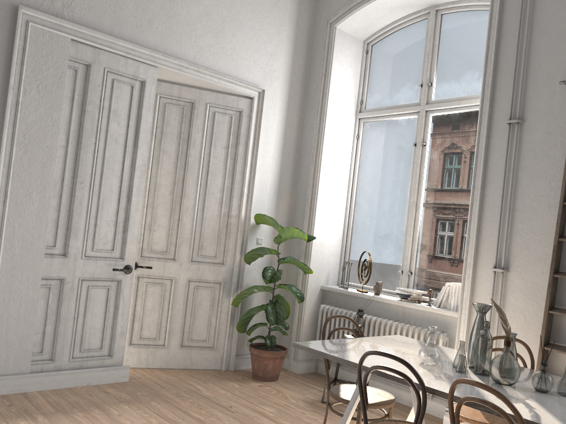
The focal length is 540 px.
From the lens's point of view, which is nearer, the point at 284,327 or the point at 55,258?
the point at 55,258

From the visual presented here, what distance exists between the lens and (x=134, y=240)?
15.8 feet

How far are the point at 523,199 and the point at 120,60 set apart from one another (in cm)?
349

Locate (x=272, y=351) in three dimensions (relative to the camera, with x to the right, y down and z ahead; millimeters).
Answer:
(-104, 1376, 5296)

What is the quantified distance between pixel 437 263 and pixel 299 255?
150 centimetres

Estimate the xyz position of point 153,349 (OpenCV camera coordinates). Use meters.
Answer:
(-1.27, 1.35, 5.26)

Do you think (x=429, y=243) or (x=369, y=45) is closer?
(x=429, y=243)

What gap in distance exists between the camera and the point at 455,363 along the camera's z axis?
311 centimetres

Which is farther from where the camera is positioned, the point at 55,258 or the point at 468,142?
the point at 468,142

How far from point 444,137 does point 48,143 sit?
356cm

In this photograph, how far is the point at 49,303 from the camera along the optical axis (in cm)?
436

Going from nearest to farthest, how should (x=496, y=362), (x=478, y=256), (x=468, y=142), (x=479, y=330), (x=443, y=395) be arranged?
(x=443, y=395) < (x=496, y=362) < (x=479, y=330) < (x=478, y=256) < (x=468, y=142)

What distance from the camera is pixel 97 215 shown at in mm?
4591

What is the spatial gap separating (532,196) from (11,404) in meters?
4.13

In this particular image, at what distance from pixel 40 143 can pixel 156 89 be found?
140cm

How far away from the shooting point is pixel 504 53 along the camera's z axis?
4.31 metres

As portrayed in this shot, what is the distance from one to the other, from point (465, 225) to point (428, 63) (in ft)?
5.55

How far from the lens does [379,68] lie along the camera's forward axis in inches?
235

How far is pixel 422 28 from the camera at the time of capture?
5.58 m

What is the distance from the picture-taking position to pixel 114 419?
3.83 m

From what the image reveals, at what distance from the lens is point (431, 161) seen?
17.4 ft

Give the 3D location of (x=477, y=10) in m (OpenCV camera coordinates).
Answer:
(1.86, -1.92, 5.12)

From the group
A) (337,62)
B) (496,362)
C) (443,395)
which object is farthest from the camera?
(337,62)
